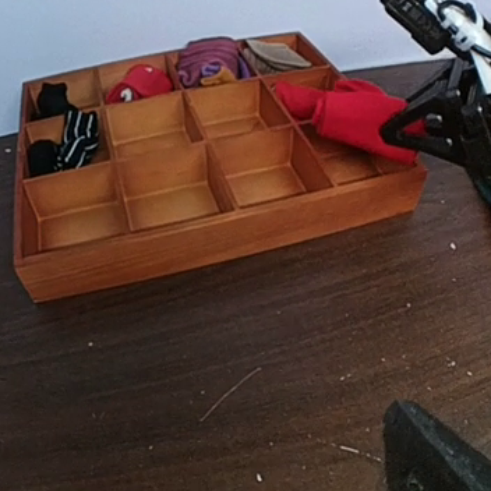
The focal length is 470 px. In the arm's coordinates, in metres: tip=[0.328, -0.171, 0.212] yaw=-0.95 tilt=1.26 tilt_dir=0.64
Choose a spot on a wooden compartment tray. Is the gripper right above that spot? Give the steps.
Wooden compartment tray: at (202, 177)
Spot straight below the gripper: below the picture
Gap right in the picture: about 0.002 m
Gap up in the picture: about 0.292 m
Picture right, in the arm's axes = (cos(yaw), sin(yaw)) = (cos(-0.95), sin(-0.95)) = (0.582, -0.813)
Picture up, in the arm's axes = (-sin(yaw), cos(yaw)) = (0.813, 0.582)
Move = gap right * picture right + gap up * picture up = 0.002 * (0.582, -0.813) + 0.292 * (0.813, 0.582) = (0.239, 0.168) m
Target = tip + move = (0.328, -0.171) + (0.239, 0.168) = (0.567, -0.003) m
Distance to move = sqrt(0.239^2 + 0.168^2) = 0.292 m
Lined up (within 0.02 m)? 0.292 >= 0.02, so no
